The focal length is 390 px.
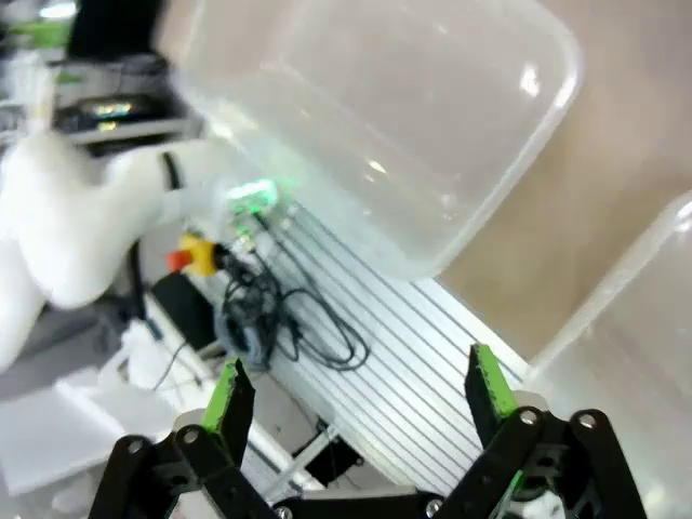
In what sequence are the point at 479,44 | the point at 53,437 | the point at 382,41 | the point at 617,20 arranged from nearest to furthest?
the point at 617,20 → the point at 479,44 → the point at 382,41 → the point at 53,437

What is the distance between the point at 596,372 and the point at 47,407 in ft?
3.632

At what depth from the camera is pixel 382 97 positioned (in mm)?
338

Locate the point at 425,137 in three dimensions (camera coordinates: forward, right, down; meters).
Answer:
(0.328, 0.069, -0.113)

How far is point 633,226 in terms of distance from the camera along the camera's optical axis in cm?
24.8

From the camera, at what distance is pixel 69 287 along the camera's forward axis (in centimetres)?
36.3

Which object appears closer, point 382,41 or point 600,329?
point 600,329

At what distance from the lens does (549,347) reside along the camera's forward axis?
0.317 m

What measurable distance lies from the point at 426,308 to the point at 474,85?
331 mm

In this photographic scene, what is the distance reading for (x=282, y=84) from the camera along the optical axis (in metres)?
0.395

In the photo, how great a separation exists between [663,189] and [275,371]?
2.393ft

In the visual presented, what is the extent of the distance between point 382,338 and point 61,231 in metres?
0.473

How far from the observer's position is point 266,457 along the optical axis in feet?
2.386

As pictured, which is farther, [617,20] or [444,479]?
[444,479]

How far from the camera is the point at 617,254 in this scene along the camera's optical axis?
261 mm

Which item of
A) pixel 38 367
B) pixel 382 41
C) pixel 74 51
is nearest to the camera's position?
pixel 382 41

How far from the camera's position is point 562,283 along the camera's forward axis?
0.296 meters

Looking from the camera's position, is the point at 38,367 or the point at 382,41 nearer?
the point at 382,41

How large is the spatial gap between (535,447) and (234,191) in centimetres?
55.2

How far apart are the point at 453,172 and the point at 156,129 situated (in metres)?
1.747

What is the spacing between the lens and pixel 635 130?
22.6 cm

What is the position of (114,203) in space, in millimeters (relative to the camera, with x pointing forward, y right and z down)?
(413, -280, -76)

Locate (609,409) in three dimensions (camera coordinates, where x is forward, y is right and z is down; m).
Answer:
(0.295, 0.247, 0.134)
